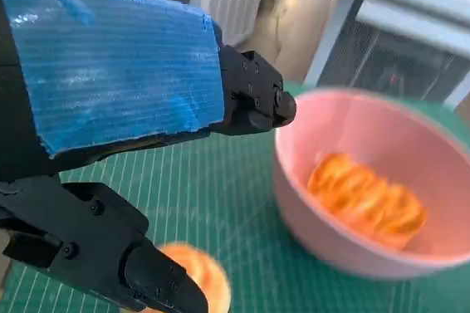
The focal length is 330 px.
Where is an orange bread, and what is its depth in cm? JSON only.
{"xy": [381, 209], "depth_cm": 28.5}
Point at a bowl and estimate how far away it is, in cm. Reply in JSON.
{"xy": [389, 138], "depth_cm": 35.2}
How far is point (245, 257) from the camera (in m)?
0.291
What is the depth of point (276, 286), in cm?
27.8
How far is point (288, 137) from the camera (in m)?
0.302
